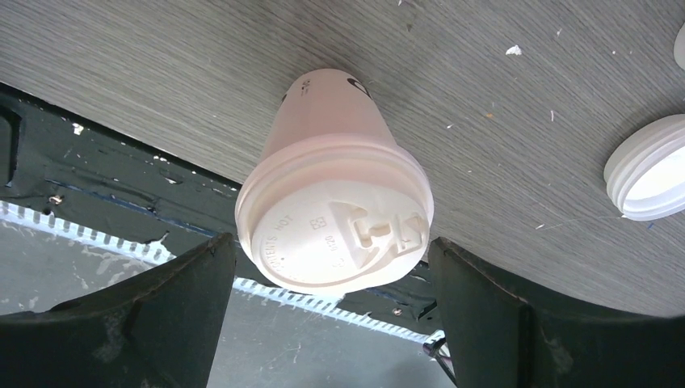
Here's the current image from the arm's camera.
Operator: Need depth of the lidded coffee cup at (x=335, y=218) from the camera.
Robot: around 0.144 m
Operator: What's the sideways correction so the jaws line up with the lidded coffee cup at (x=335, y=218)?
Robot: right by 0.002 m
